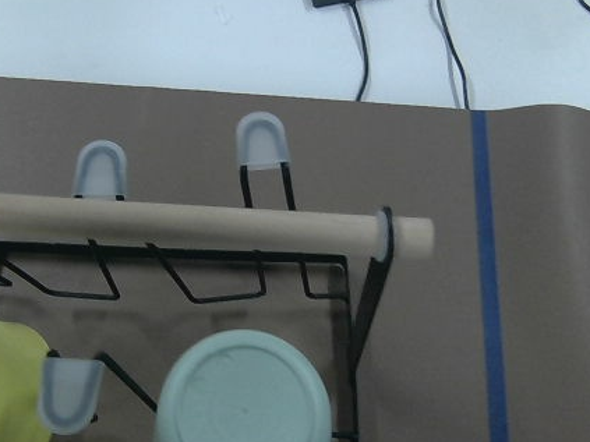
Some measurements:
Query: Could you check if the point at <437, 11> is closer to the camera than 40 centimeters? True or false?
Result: False
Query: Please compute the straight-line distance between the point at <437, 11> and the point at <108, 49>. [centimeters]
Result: That's roughly 32.2 centimeters.
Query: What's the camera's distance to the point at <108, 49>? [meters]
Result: About 0.622 meters from the camera.
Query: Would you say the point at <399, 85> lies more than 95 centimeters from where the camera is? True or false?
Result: False
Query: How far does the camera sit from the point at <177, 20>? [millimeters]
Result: Roughly 640 millimeters from the viewpoint.
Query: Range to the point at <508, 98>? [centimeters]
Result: Roughly 59.9 centimeters.
